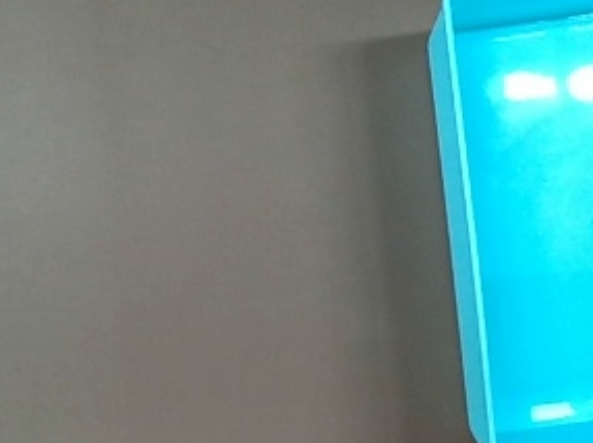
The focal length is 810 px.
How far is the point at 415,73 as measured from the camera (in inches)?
23.39

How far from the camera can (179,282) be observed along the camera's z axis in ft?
1.93

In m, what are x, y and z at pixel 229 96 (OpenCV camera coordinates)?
(-0.049, -0.088, 0.590)

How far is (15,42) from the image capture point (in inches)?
23.02

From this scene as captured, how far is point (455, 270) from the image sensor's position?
0.59 metres

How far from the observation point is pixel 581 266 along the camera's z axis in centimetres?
59.9

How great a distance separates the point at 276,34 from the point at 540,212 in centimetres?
23.1

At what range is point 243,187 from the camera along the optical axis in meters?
0.59

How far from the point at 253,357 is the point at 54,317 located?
5.90 inches

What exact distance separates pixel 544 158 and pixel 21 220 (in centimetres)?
38.4

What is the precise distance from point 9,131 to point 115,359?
0.597 ft

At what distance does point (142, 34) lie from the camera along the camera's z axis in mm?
588

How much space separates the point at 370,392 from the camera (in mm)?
592

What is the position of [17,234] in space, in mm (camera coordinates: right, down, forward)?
(-204, 10, 584)

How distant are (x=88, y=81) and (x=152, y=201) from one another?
0.317ft

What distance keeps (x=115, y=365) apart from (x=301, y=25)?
0.923 feet

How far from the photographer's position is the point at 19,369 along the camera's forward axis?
0.58 m

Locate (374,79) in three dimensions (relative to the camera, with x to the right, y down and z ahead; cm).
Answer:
(5.5, -10.0, 59.3)
